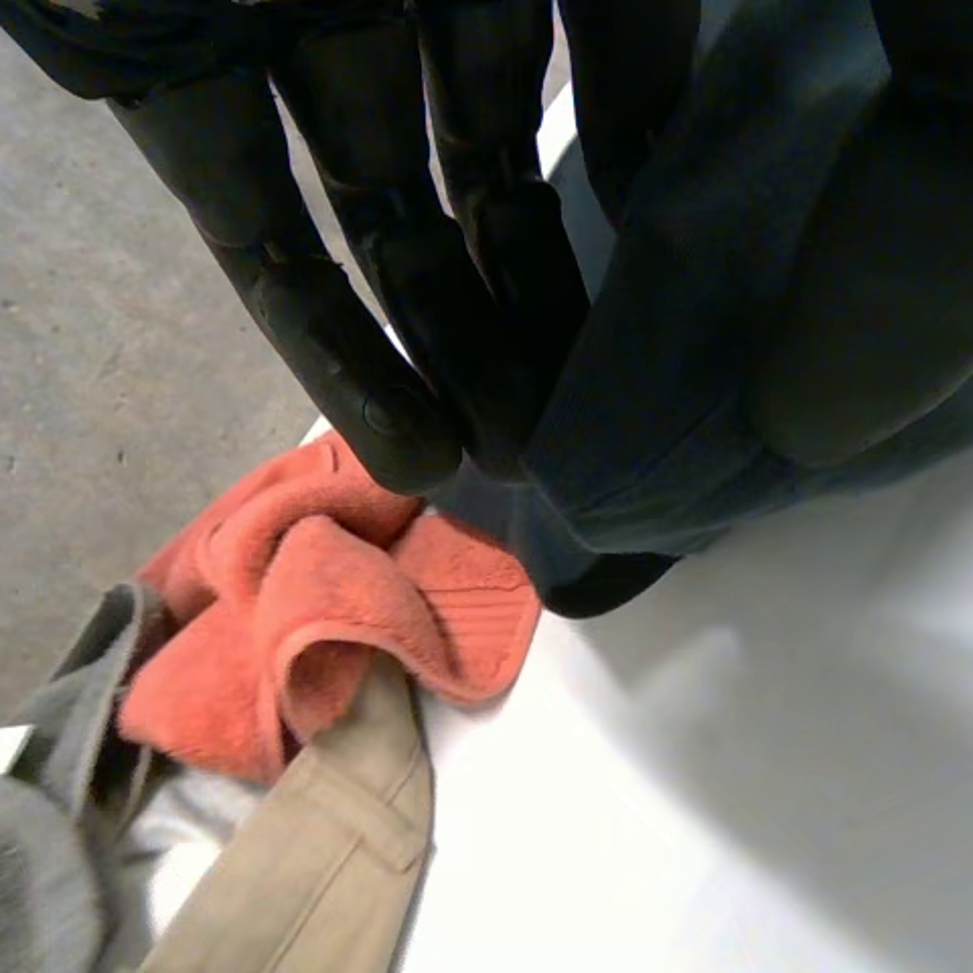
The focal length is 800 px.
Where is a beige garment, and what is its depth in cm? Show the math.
Location: (298, 854)
Endpoints: (256, 809), (409, 919)
Size in pixels = sqrt((409 - 256)**2 + (919 - 809)**2) = 188 px
Actual size ~ 6.5 cm
Depth = focal length * actual size / size in pixels = 800 * 6.5 / 188 = 27.7 cm
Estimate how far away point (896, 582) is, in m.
0.234
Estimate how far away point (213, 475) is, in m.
0.626
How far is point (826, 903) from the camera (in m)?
0.195
